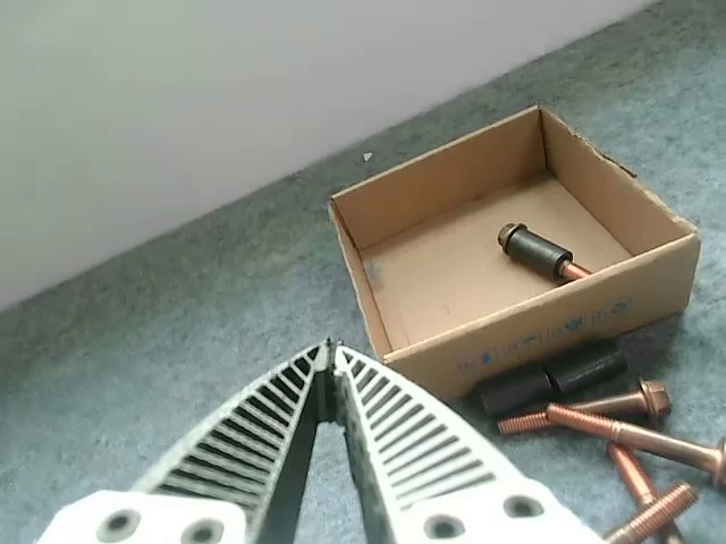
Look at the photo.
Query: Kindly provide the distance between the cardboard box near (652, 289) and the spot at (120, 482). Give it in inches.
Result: Around 12.6 inches.
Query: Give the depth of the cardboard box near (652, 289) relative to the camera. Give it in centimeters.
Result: Around 23.9 centimeters.
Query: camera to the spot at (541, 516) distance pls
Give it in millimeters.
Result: Around 72 millimeters.
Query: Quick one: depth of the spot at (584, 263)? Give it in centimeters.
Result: Around 29.9 centimeters.
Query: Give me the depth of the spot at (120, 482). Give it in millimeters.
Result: Around 318 millimeters.
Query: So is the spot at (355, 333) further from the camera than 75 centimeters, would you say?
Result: No.
